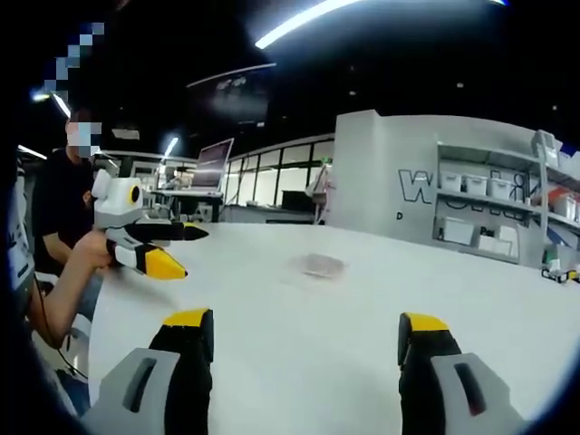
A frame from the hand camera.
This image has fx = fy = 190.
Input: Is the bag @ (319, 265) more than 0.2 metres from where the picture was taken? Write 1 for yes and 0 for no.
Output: 1
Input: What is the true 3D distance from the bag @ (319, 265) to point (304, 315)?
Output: The vector from the bag @ (319, 265) to point (304, 315) has a length of 0.15 metres.
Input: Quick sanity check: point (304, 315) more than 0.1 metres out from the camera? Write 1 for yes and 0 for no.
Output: 1
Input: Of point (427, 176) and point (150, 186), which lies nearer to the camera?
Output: Of point (427, 176) and point (150, 186), the shallower in depth is point (427, 176).
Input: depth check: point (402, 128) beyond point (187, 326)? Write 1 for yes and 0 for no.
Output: 1
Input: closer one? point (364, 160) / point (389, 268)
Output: Comparing point (364, 160) and point (389, 268), the smaller distance from the camera belongs to point (389, 268).
